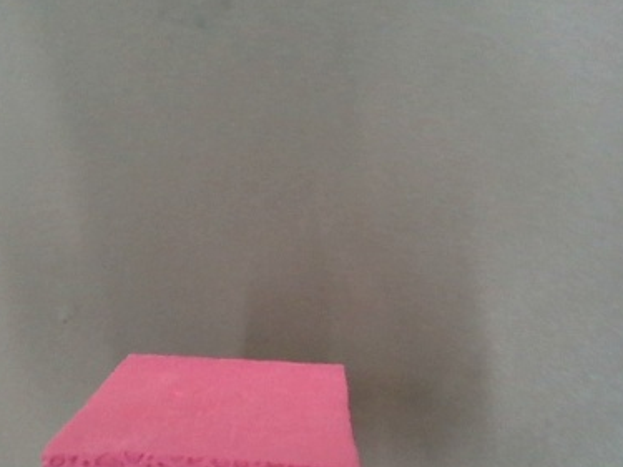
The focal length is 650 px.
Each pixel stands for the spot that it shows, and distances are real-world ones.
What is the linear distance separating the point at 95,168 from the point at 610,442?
0.166 m

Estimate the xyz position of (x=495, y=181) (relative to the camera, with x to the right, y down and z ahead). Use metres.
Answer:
(0.048, -0.013, 0.175)

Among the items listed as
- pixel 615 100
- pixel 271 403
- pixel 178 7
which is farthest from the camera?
pixel 178 7

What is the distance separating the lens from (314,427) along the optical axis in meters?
0.130

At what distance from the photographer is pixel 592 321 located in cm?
17.0

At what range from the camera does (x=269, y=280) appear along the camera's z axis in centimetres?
18.8

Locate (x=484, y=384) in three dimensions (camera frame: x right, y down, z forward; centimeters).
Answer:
(4.6, 4.1, 17.5)

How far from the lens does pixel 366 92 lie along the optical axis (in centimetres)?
18.3

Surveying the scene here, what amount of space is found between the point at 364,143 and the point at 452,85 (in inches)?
1.06

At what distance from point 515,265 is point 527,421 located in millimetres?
42

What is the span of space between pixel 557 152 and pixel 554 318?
0.139ft

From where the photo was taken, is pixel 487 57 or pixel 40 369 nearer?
pixel 487 57

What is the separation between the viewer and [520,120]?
17.4 cm

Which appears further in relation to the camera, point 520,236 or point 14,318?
point 14,318

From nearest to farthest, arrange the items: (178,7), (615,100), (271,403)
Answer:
1. (271,403)
2. (615,100)
3. (178,7)

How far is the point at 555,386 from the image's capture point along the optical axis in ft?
0.561

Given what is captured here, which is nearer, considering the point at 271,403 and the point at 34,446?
the point at 271,403

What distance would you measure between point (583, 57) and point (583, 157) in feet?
0.080

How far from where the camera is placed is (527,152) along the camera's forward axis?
0.174m

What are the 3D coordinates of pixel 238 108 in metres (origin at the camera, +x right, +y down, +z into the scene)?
(-0.022, -0.036, 0.191)

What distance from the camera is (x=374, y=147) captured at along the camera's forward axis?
18.2cm

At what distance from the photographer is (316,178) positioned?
0.185 m

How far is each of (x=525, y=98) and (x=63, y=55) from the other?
13.7 cm
